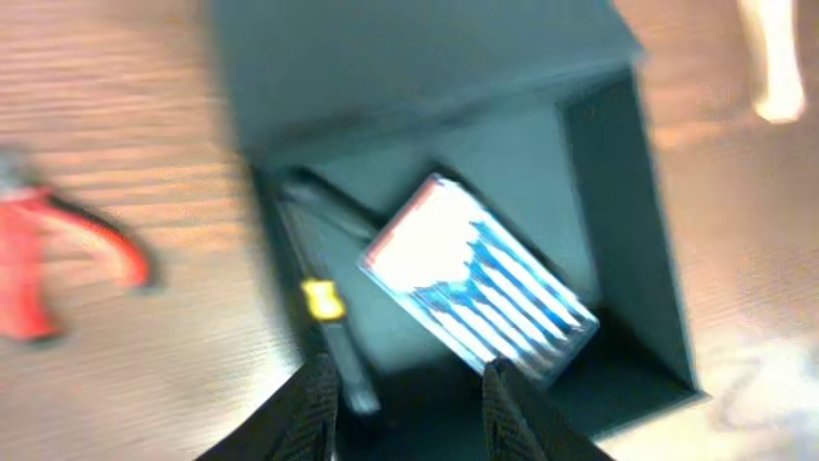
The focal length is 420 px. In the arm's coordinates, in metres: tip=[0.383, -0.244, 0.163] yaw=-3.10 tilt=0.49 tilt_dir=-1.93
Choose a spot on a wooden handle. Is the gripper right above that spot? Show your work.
Wooden handle: pixel (769, 44)
Where the gripper would land: (355, 281)
Error right in the picture: about 0.310 m
Error up in the picture: about 0.177 m
Picture right, in the arm's axes = (cos(yaw), sin(yaw)) = (cos(-3.10), sin(-3.10)) = (-0.999, -0.042)
Picture up, in the arm's axes = (-sin(yaw), cos(yaw)) = (0.042, -0.999)
Move = error right * picture right + error up * picture up = 0.310 * (-0.999, -0.042) + 0.177 * (0.042, -0.999) = (-0.302, -0.190) m
Goal = tip + move = (0.383, -0.244) + (-0.302, -0.190) = (0.081, -0.434) m
Distance to move = sqrt((-0.302)^2 + (-0.190)^2) = 0.357 m
Lined up (within 0.02 m)? 0.357 >= 0.02, so no
